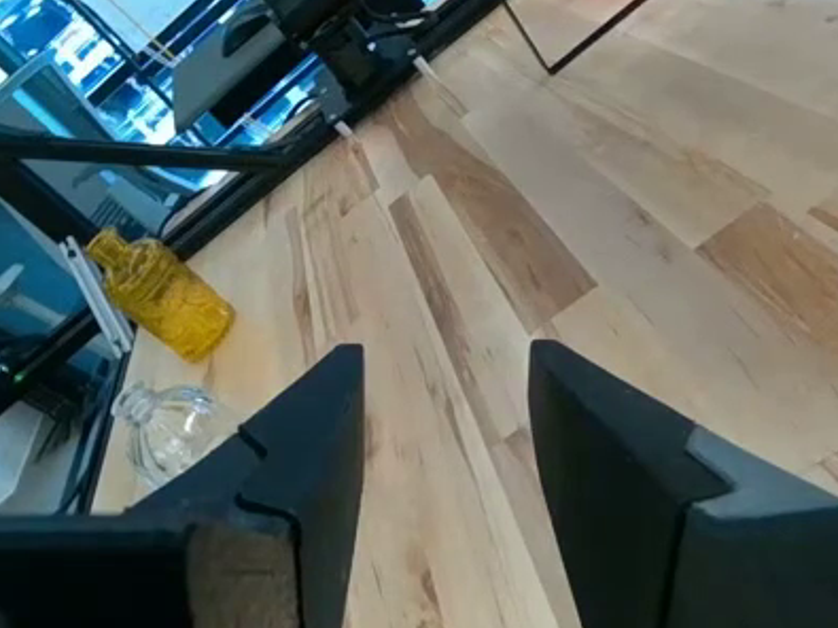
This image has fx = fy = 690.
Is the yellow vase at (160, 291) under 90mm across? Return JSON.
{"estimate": true}
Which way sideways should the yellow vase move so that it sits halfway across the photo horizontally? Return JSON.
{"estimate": "right"}
